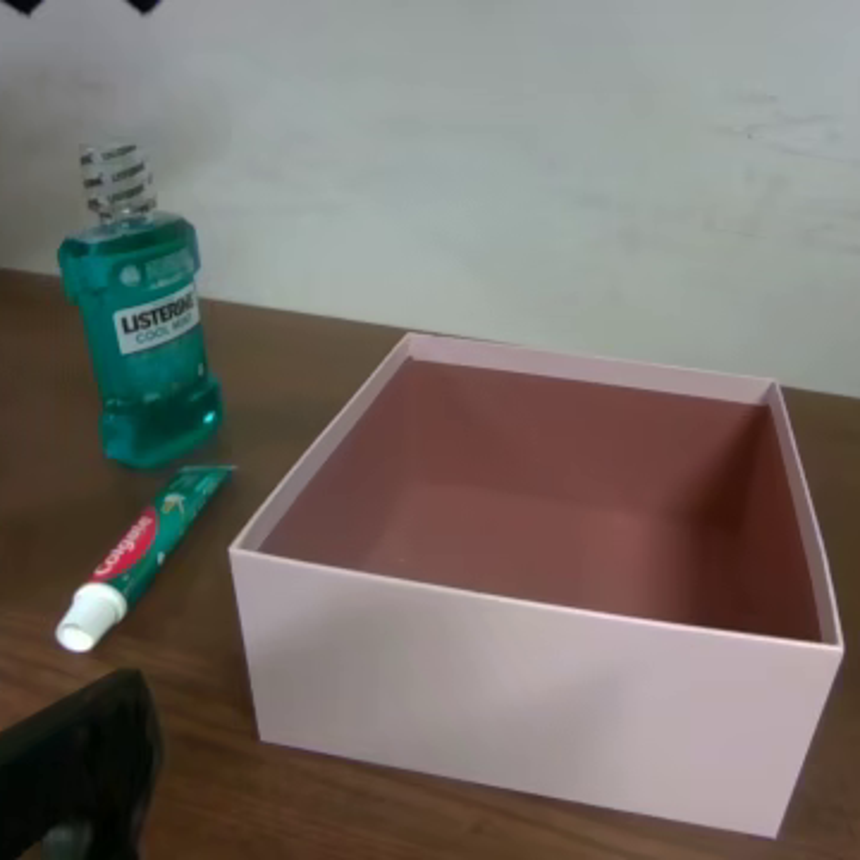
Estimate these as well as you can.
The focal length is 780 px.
Q1. Suppose a camera move to centre the toothpaste tube at column 115, row 586 is too large. Which side of centre will the toothpaste tube at column 115, row 586 end up on, left or right? Return JSON.
A1. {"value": "right"}

Q2. Were the teal mouthwash bottle at column 132, row 259 dragged directly toward the gripper, would it drift left or right in this view? Return JSON.
A2. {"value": "right"}

Q3. Turn this picture through a half turn: is the teal mouthwash bottle at column 132, row 259 then on the left or right of it? Return JSON.
A3. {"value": "right"}

